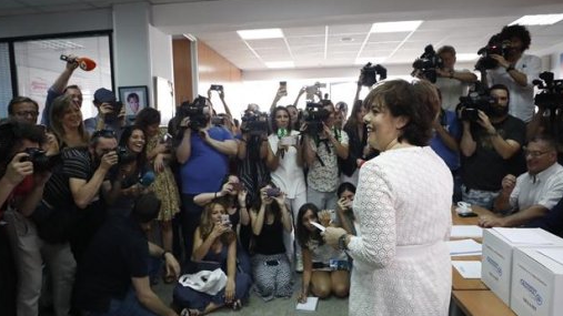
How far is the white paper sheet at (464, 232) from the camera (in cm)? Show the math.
Edges: (450, 231), (482, 231)
Physical span ≈ 18.1 cm
Apparent span = 482 - 450 = 32 px
Focal length ≈ 380 px
Depth = focal length · physical span / apparent span = 380 · 18.1 / 32 = 214.9 cm
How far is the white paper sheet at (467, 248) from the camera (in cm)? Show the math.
Edges: (448, 247), (481, 246)
Physical span ≈ 16.8 cm
Apparent span = √((481 - 448)² + (247 - 246)²) = 33 px
Depth = focal length · physical span / apparent span = 380 · 16.8 / 33 = 193.5 cm
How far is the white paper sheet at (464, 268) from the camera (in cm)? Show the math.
Edges: (452, 265), (481, 265)
Physical span ≈ 13.0 cm
Apparent span = 481 - 452 = 29 px
Depth = focal length · physical span / apparent span = 380 · 13.0 / 29 = 170.3 cm
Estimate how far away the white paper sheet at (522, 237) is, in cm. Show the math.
Edges: (493, 228), (552, 242)
Physical span ≈ 23.1 cm
Apparent span = √((552 - 493)² + (242 - 228)²) = 61 px
Depth = focal length · physical span / apparent span = 380 · 23.1 / 61 = 143.9 cm
